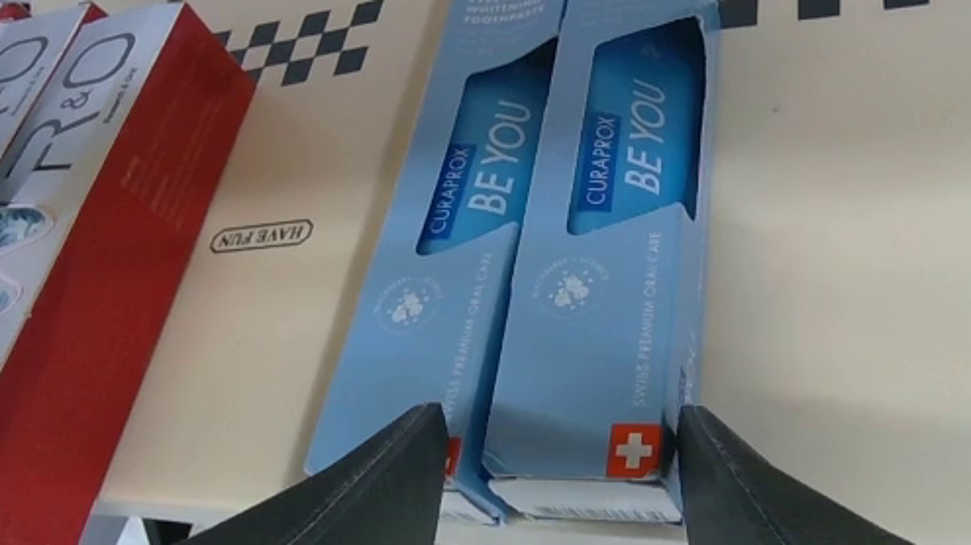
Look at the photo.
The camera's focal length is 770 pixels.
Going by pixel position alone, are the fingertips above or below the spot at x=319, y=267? below
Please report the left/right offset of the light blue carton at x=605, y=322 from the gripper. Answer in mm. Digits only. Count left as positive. -10
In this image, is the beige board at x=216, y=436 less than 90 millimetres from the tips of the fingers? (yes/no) no
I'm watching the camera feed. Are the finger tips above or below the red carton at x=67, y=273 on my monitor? below
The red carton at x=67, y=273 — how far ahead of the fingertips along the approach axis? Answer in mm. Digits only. 66
